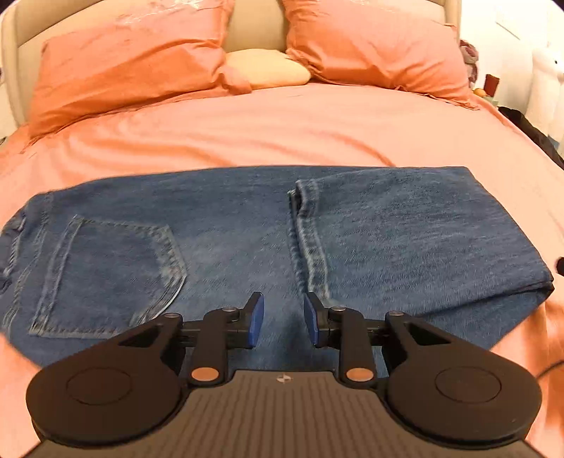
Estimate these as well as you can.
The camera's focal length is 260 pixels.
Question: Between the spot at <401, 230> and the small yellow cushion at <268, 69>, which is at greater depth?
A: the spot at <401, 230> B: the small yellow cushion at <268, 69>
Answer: B

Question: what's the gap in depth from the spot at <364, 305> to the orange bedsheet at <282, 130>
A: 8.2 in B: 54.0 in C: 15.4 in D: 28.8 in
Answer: A

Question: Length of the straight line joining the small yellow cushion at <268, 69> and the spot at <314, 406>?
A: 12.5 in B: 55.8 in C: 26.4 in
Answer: C

